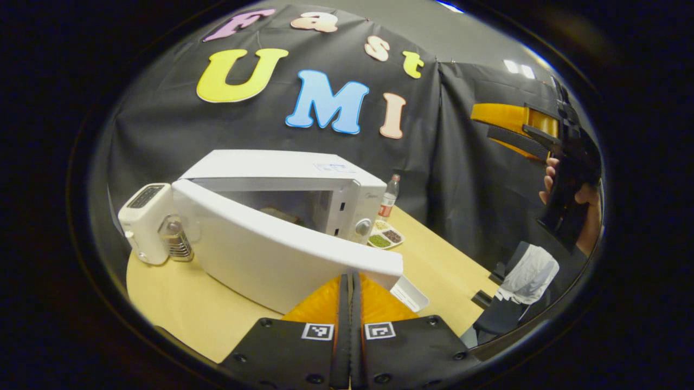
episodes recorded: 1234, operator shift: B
Question: Estimate the true distance between the sectioned dish seen at (x=384, y=236) and the spot at pixel (x=452, y=230). No need to be exact.
Answer: 702 millimetres

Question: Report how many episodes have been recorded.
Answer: 1234 episodes have been recorded.

Question: Say whether the spot at pixel (x=452, y=230) sits closer to the lens than the spot at pixel (x=339, y=131) does. Return a boolean.
Answer: false

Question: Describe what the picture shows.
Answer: A fisheye view shows a white microwave with its door ajar on a light wooden table, in front of a black backdrop with colourful letters, with a gripper in the foreground and a hand-held one at the right.

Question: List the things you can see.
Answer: microwave, toaster, bottle, sectioned dish, table, colourful letters, grippers, hand

Question: Between the spot at pixel (x=325, y=239) and the sectioned dish seen at (x=384, y=236), which is at greater depth?
Answer: the sectioned dish seen at (x=384, y=236)

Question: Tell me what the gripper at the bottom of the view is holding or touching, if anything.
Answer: Its closed fingers are at the edge of the open microwave door, but it doesn't clearly hold anything.

